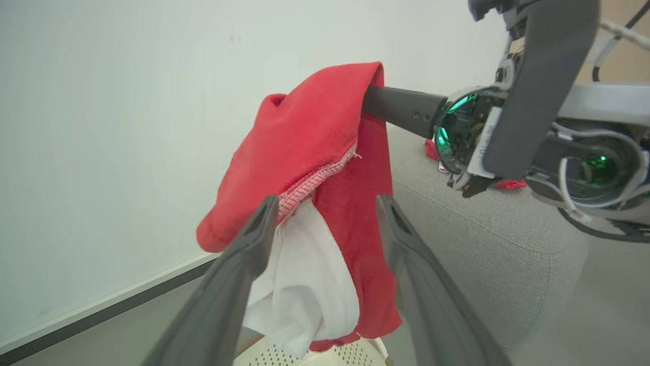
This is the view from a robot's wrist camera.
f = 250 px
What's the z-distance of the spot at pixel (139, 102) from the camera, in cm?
45.8 centimetres.
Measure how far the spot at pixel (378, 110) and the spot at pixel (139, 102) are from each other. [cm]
50.5 centimetres.
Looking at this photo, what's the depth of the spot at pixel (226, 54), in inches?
20.3 inches.
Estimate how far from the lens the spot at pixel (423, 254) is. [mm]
83 millimetres.
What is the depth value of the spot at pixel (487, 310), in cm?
42.6 centimetres.
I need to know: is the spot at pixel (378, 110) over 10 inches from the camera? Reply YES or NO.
NO.
